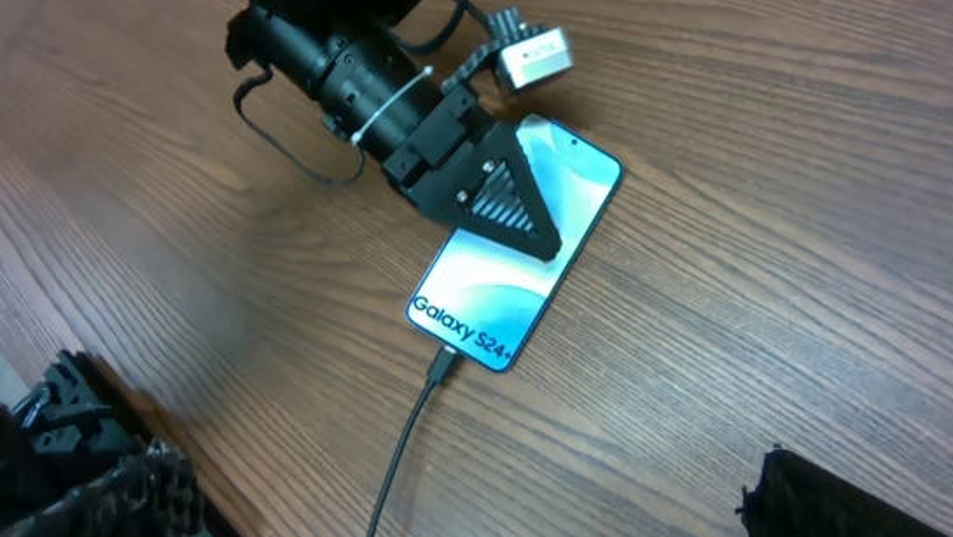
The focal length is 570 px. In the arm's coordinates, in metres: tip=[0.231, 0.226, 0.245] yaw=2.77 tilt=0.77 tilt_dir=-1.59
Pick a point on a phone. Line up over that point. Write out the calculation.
Phone: at (486, 287)
Spot straight below the gripper: (626, 448)
Error right in the picture: about -0.082 m
Error up in the picture: about 0.099 m
Picture right, in the arm's axes = (cos(yaw), sin(yaw)) = (cos(2.77), sin(2.77)) = (-0.932, 0.363)
Picture up, in the arm's axes = (-sin(yaw), cos(yaw)) = (-0.363, -0.932)
Move = error right * picture right + error up * picture up = -0.082 * (-0.932, 0.363) + 0.099 * (-0.363, -0.932) = (0.040, -0.122) m
New position = tip + move = (0.231, 0.226) + (0.040, -0.122) = (0.271, 0.104) m
Length of the move = sqrt(0.040^2 + (-0.122)^2) = 0.128 m
Lined up before the move (within 0.02 m)? 0.128 >= 0.02, so no
